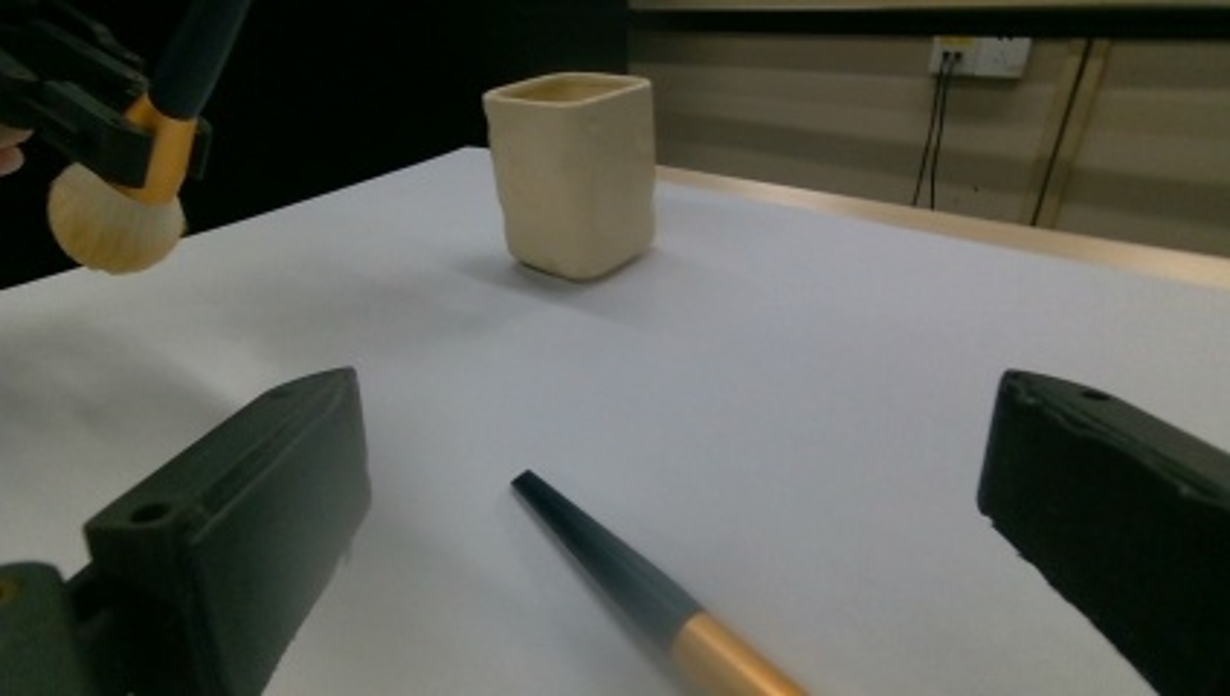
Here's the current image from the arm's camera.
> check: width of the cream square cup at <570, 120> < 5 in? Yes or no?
yes
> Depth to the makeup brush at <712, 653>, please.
It's about 16.4 cm away.
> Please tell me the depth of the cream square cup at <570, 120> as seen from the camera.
The cream square cup at <570, 120> sits about 33.4 cm away.
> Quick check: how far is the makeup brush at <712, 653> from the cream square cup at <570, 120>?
It's about 26.7 cm.
